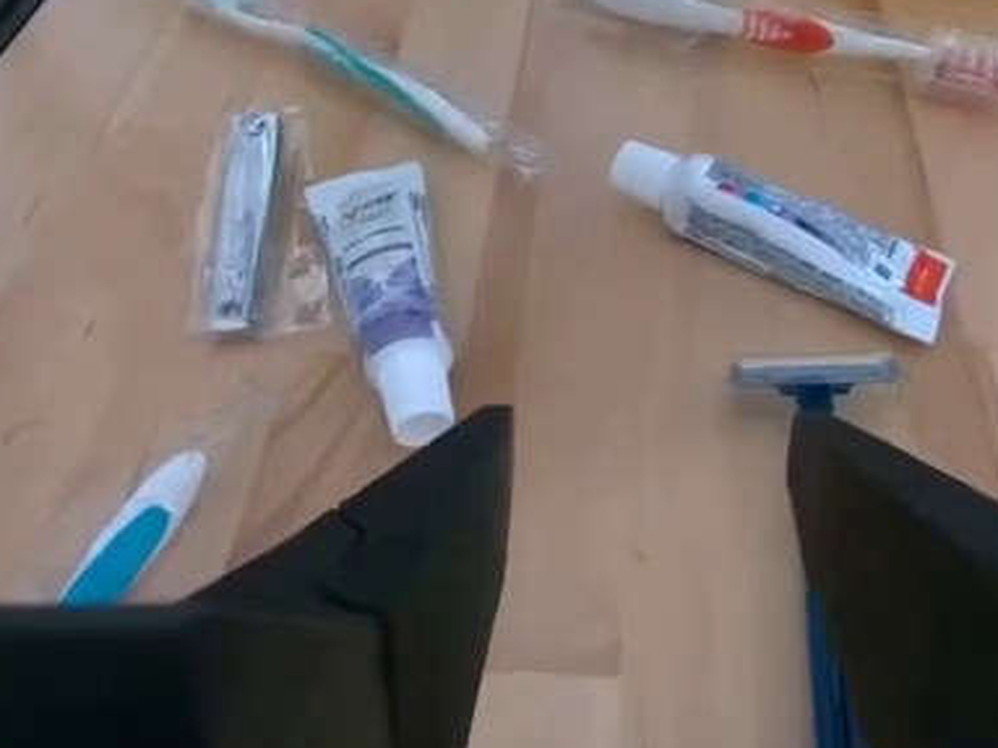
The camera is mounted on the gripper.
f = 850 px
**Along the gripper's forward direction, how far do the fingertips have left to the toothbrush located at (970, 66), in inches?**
That'd be 7.9 inches.

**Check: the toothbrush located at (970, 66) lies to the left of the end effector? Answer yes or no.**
No

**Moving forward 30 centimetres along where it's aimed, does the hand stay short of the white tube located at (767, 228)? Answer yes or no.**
No

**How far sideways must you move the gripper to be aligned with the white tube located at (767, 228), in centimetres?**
It's 3.9 centimetres right.

